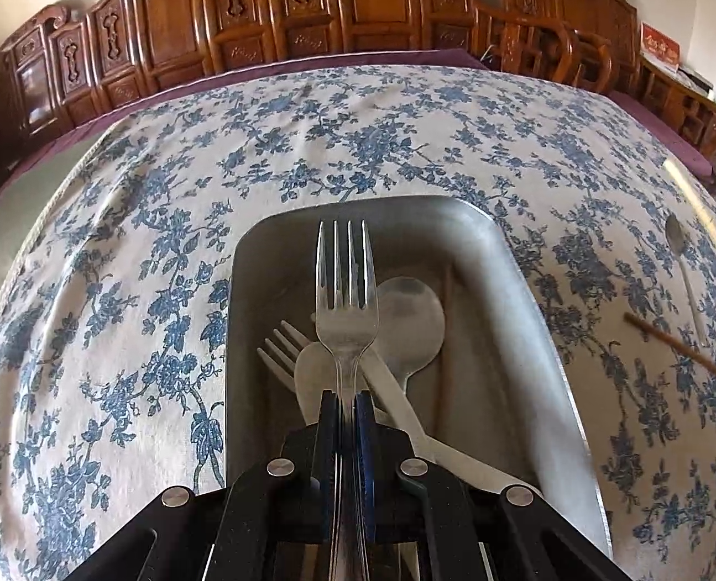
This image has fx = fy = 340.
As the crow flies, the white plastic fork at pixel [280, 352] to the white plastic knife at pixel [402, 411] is 6 centimetres.
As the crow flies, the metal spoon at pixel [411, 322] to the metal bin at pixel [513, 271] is 5 centimetres.
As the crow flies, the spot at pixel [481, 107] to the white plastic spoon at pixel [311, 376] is 40 centimetres.
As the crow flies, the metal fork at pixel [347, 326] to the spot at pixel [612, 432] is 16 centimetres.
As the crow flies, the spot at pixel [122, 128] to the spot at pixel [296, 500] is 59 centimetres.
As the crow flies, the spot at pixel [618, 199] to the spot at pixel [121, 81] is 145 centimetres.
